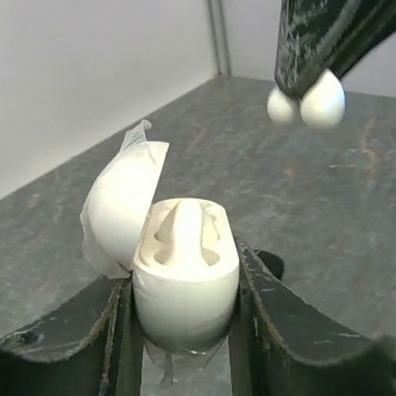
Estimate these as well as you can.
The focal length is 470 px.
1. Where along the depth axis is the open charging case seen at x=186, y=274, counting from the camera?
9.7 centimeters.
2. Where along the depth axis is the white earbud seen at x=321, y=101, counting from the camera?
16.2 centimeters.
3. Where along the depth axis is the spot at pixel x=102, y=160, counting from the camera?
73.1 centimeters.
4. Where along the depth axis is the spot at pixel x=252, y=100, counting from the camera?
83.2 centimeters.
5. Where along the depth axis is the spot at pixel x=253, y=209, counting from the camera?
55.8 centimeters.
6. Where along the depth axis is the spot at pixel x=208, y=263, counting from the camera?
10.6 centimeters.
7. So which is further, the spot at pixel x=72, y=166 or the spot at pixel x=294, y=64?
The spot at pixel x=72, y=166.
